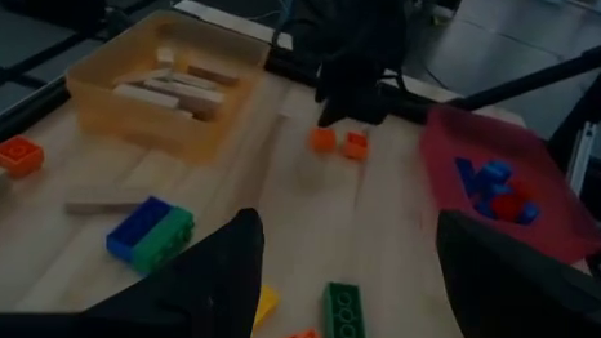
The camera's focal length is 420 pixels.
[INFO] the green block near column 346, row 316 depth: 15.0 inches
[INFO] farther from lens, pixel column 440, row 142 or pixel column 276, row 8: pixel column 276, row 8
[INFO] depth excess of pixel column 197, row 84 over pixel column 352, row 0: 8.0 inches
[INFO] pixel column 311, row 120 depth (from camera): 25.6 inches
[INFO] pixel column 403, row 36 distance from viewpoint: 15.3 inches
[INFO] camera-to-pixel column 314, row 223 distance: 19.1 inches
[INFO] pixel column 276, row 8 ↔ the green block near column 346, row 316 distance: 122.4 inches
